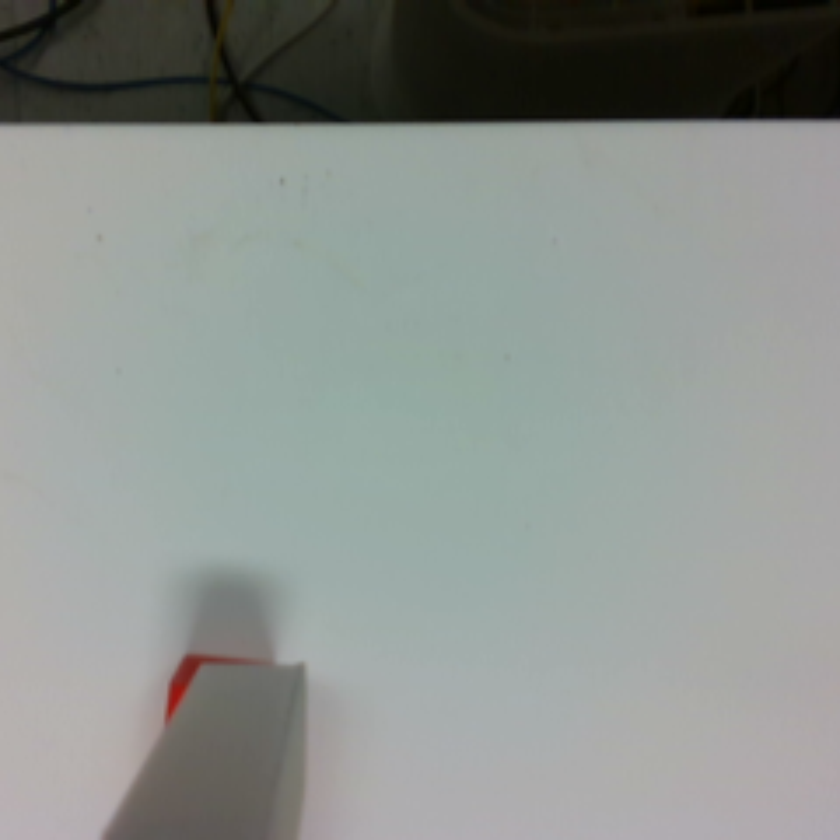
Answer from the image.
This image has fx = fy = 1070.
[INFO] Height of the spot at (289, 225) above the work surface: 0.0in.
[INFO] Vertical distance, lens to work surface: 13.0in.
